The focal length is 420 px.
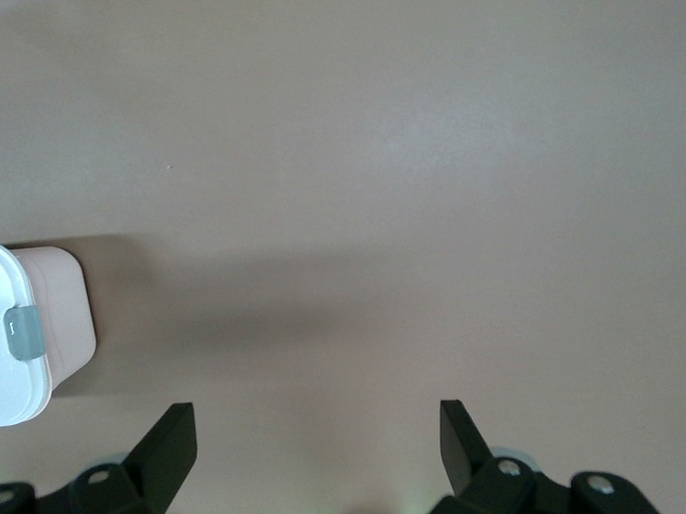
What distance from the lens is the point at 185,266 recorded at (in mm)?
625

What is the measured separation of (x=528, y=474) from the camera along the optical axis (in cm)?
9.9

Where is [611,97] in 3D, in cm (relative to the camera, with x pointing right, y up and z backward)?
(35.2, 21.3, -54.3)

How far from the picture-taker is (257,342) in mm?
638

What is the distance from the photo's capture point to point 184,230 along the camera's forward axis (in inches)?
24.27

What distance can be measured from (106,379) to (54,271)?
20.8 cm

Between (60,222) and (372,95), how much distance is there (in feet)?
1.66

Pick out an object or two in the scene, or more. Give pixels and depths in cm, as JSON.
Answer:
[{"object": "box", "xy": [54, 311], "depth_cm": 54.7}]

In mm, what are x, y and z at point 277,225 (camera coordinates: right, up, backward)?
(-100, 49, -605)

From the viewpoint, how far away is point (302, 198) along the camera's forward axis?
0.60 m

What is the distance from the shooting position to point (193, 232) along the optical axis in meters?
0.62

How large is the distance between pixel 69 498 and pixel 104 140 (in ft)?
2.04

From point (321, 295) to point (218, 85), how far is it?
0.33 m

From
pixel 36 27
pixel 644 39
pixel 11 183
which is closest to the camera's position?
pixel 644 39

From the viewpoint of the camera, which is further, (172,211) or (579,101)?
(172,211)

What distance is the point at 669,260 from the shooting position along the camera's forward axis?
1.879 ft

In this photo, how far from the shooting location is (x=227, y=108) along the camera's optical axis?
1.908 feet
